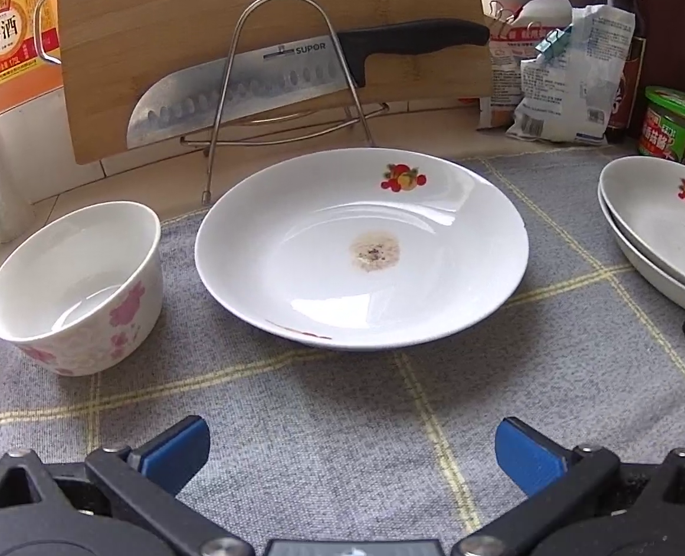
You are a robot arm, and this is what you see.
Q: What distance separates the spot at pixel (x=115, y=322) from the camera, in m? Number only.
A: 0.179
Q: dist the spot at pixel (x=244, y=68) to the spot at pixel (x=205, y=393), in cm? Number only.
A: 22.9
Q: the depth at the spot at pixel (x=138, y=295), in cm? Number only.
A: 18.7
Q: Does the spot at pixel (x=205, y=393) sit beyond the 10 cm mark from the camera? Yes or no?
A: yes
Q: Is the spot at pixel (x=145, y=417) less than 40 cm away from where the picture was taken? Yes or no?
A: yes
